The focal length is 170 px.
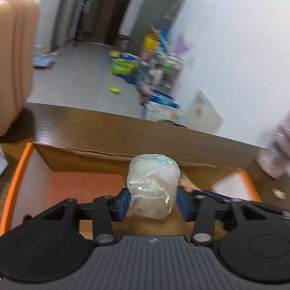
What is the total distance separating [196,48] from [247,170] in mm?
1449

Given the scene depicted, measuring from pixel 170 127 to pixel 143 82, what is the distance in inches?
71.71

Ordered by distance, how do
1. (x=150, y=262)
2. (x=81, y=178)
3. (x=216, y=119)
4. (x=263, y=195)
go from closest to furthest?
1. (x=150, y=262)
2. (x=81, y=178)
3. (x=263, y=195)
4. (x=216, y=119)

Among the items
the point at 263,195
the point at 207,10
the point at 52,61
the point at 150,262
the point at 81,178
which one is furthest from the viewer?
the point at 52,61

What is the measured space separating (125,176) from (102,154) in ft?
0.144

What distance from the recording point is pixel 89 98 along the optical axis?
5.753ft

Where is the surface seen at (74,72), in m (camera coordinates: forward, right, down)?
(2.111, -1.035, -1.047)

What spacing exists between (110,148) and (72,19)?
161.31 inches

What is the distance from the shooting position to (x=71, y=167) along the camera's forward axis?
0.633 feet

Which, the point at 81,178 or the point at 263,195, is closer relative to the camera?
the point at 81,178

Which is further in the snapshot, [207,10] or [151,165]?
[207,10]

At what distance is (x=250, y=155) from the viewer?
1.489ft

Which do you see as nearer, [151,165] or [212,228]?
[212,228]

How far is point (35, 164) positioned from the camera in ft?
0.559

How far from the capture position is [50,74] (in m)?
1.915

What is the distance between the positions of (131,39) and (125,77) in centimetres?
69.5

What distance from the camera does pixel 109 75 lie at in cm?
234.2

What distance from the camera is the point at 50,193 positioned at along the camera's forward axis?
171 mm

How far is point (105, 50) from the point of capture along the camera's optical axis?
326.9 centimetres

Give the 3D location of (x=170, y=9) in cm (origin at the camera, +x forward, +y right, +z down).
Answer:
(192.3, 34.5, -209.2)

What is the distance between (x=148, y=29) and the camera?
85.04 inches

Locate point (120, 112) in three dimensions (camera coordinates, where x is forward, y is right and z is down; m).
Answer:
(1.747, -0.262, -0.350)

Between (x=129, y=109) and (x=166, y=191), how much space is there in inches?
69.75
